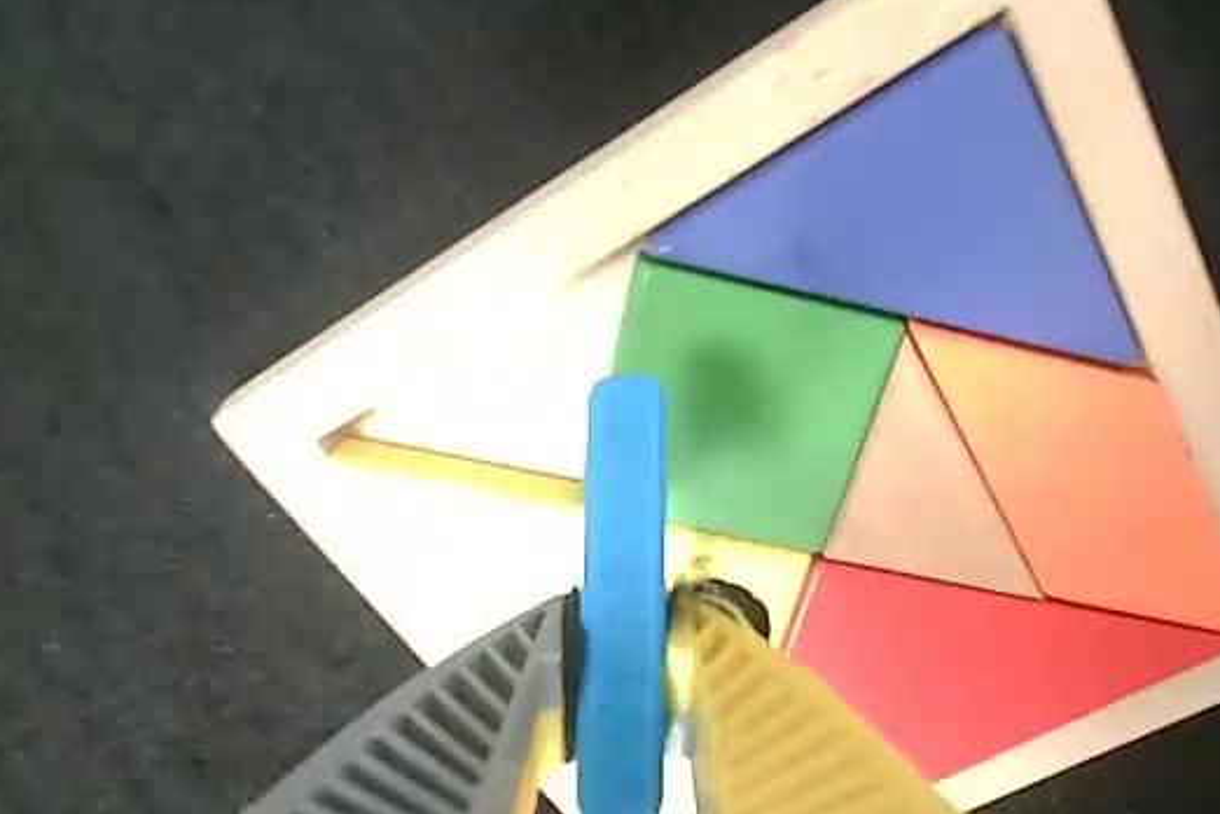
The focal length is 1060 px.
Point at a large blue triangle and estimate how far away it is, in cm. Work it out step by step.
Pixel: (926, 204)
Edges: (892, 311), (951, 48)
Size in pixels = √((951 − 892)² + (311 − 48)²) = 270 px
Physical size ≈ 3.1 cm
Depth = focal length × physical size ÷ size in pixels = 1060 × 3.1 ÷ 270 = 12.2 cm
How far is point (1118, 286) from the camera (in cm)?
13.4
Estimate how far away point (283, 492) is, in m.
0.147
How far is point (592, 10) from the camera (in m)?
0.125
